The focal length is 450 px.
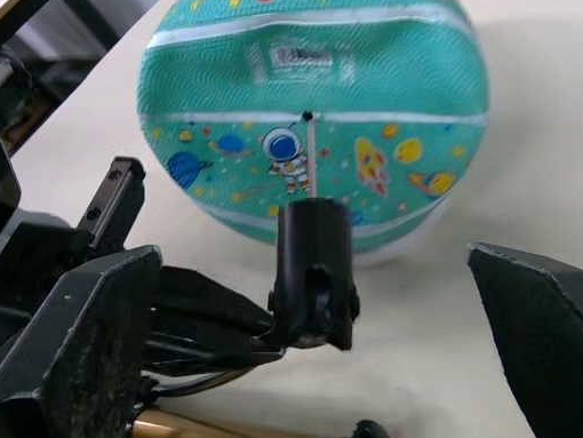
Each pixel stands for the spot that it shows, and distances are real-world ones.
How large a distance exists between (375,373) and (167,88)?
0.608ft

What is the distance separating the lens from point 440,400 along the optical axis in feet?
0.701

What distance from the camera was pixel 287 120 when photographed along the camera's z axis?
233mm

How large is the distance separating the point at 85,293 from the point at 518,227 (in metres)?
0.236

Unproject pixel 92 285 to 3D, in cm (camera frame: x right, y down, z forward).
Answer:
(-3.2, 1.1, 7.0)

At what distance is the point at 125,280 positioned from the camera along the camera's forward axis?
0.081m

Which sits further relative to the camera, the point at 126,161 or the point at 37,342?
the point at 126,161

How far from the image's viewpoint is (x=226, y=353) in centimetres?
14.4

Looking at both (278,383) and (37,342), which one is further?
(278,383)

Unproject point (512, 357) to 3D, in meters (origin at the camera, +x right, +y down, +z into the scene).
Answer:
(0.042, 0.026, 0.086)

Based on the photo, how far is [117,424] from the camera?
74 mm

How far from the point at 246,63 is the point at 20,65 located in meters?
0.103

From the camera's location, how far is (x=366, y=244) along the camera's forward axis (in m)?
0.242

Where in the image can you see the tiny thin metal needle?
[312,154]

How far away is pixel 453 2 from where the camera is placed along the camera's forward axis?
0.201m

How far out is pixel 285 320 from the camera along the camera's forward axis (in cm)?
13.9

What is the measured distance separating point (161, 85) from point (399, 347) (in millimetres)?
186

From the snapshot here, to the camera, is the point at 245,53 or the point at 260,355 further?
the point at 245,53
